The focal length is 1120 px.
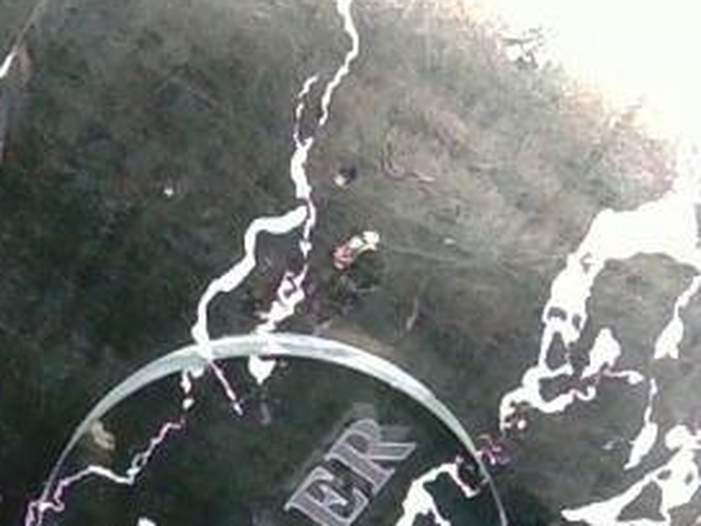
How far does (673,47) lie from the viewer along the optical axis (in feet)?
0.46

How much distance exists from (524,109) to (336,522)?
5.8 cm

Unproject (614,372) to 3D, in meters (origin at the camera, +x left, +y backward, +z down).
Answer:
(-0.034, -0.147, 0.014)

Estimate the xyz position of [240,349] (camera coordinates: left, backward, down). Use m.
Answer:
(0.014, -0.142, 0.011)

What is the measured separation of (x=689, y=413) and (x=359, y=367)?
0.04m

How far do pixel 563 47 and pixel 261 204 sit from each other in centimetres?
4.0

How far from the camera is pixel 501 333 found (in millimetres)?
145

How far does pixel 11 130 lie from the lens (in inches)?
5.39

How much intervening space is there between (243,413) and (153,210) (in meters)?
0.03

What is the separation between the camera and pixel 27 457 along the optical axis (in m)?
0.14

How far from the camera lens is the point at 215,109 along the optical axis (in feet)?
0.45

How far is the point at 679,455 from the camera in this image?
0.491 feet

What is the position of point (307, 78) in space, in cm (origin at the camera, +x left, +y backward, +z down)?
(0.5, -13.8, -2.2)

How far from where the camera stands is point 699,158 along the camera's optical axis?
0.466 feet

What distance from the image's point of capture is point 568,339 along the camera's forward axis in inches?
5.74

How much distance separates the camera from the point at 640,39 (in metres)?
0.14
